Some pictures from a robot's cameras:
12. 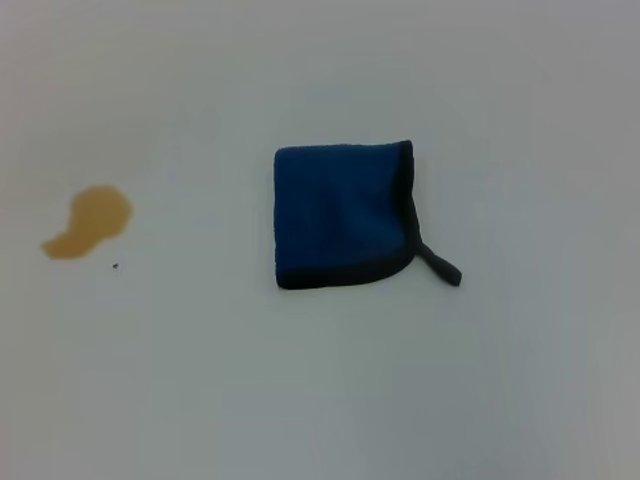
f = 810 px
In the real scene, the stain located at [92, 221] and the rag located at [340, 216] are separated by 0.190 m, point to point.
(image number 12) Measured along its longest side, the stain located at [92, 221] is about 0.075 m.
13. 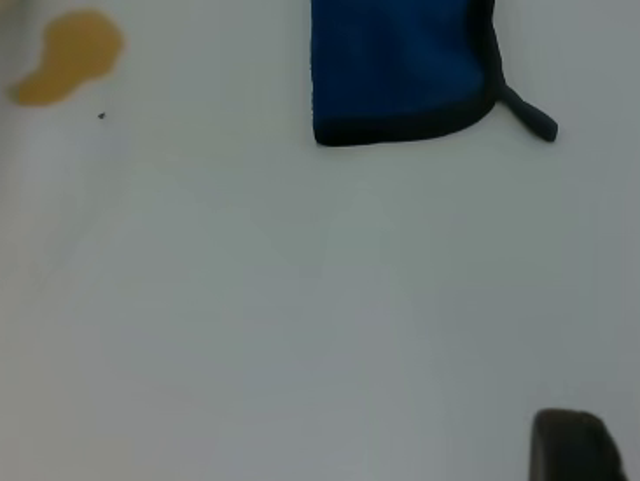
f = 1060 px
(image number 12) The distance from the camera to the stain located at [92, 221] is 0.619 m.
